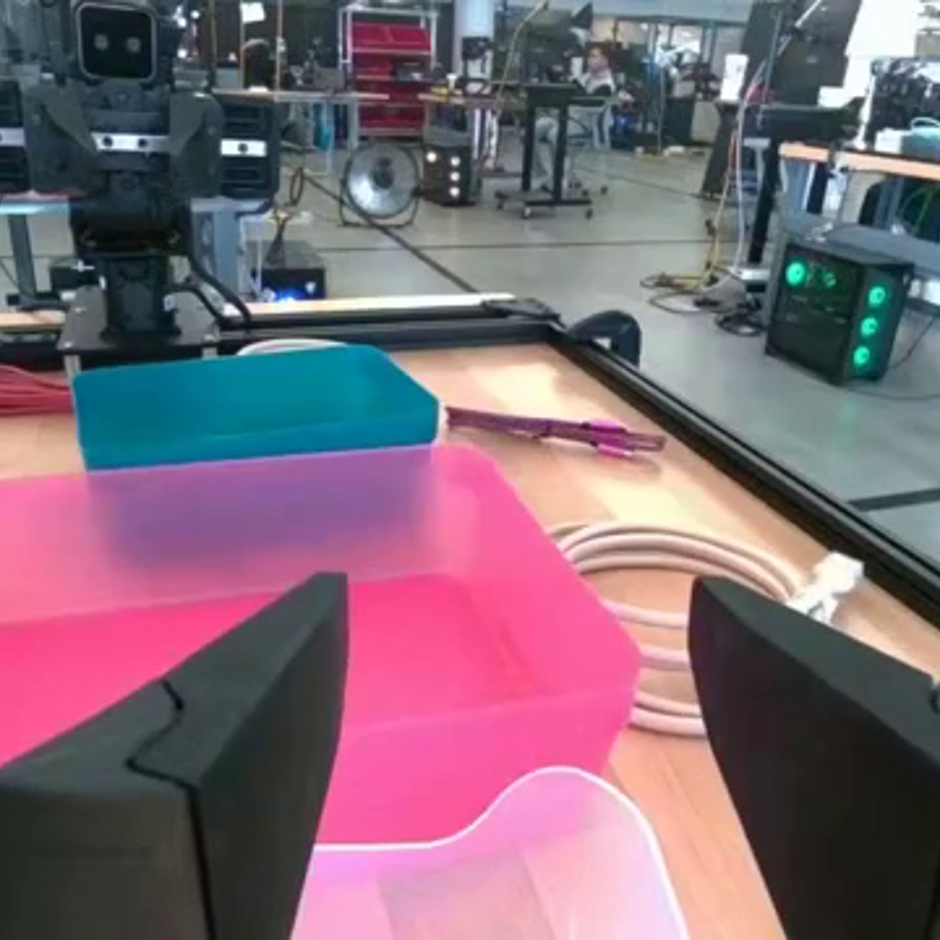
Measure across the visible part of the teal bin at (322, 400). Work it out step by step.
Actual size ≈ 19.8 cm
Edges: (79, 421), (427, 392)
Size in the image = √((427 - 79)² + (421 - 392)²) = 349 px
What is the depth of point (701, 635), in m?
0.104
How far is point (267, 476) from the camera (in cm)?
40.4
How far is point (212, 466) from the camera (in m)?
0.393
